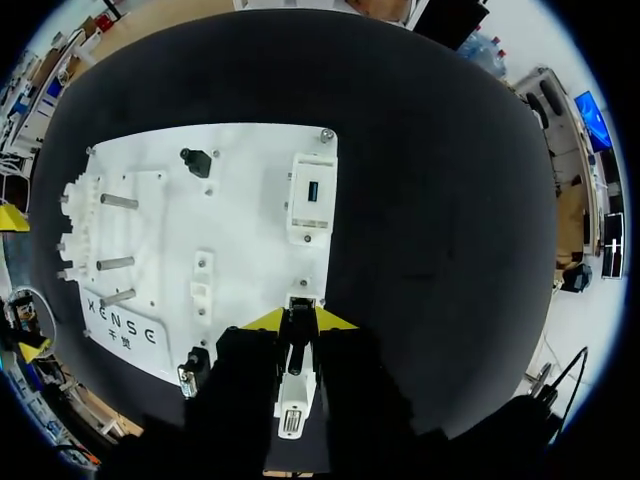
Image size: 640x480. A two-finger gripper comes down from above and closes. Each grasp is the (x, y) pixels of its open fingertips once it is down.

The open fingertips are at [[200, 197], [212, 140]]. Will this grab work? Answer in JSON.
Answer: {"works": true}

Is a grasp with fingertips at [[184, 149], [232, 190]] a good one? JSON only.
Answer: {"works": true}

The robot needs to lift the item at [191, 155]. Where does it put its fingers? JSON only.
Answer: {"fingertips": [[197, 136], [216, 205]]}

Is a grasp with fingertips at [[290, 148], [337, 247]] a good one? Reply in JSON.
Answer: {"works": true}

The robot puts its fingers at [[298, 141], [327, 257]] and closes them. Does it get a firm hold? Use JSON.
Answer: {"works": true}

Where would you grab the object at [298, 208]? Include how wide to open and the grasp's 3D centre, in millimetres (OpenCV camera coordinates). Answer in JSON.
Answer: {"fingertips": [[275, 192], [347, 200]], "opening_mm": 51, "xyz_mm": [2, -26, 146]}

